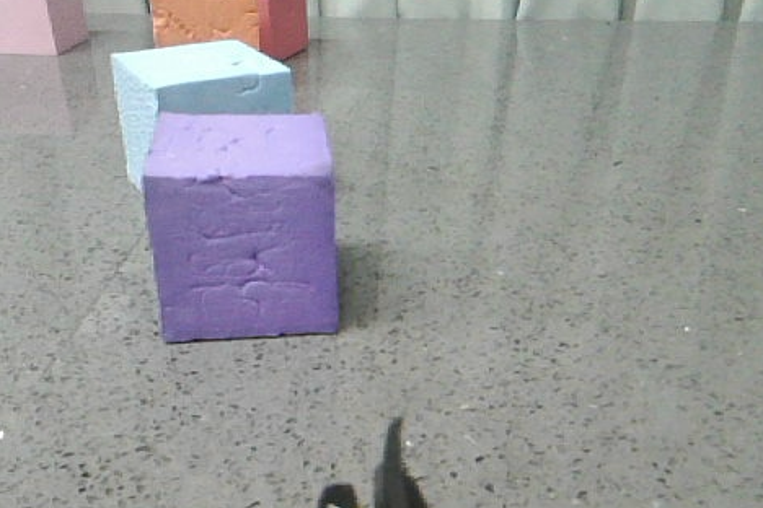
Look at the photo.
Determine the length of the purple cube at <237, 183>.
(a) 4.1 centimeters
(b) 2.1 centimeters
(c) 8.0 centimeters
c
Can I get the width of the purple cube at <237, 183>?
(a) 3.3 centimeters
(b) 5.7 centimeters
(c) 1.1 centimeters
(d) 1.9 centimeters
b
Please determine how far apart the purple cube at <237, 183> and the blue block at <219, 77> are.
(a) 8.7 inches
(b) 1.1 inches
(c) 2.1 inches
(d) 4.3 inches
d
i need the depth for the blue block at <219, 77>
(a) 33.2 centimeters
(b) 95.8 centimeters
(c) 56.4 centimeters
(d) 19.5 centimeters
a
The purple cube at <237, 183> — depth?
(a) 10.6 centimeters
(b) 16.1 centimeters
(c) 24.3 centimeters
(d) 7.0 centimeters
c
